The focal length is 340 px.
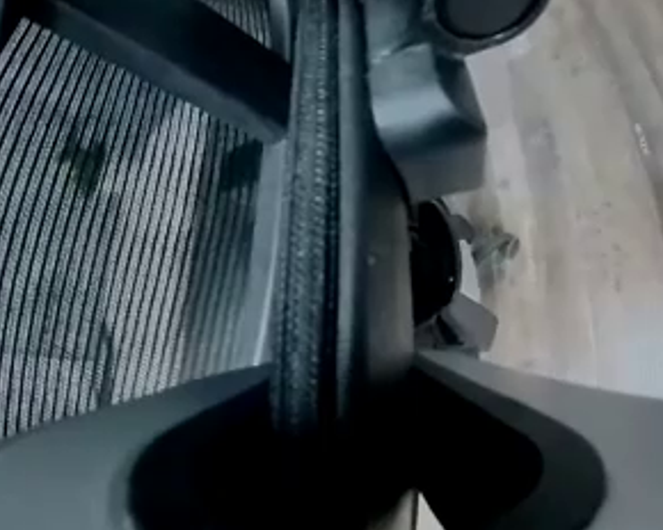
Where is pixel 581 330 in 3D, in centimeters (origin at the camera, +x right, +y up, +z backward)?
(65.5, -19.8, -80.8)

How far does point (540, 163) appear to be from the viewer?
904 millimetres

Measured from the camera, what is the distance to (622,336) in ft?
2.405

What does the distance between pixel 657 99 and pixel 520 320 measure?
0.748 m

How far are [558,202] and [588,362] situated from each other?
1.466 feet

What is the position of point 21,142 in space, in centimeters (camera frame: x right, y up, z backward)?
(-19.5, 6.6, -16.5)

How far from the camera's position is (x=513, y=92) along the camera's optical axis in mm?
963

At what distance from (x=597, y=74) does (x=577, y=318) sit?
0.727 metres

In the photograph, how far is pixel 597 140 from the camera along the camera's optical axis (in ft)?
2.579

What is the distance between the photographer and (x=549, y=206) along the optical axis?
2.907ft

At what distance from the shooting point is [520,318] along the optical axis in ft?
3.042

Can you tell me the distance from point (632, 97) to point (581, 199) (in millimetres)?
345

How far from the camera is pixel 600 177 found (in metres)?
0.786

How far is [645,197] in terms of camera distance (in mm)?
701

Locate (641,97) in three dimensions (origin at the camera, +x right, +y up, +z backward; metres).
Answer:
(0.880, 0.430, -0.688)

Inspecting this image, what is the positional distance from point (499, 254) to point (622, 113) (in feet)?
1.829

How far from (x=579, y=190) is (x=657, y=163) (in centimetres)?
22.8

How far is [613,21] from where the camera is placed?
71.2 cm
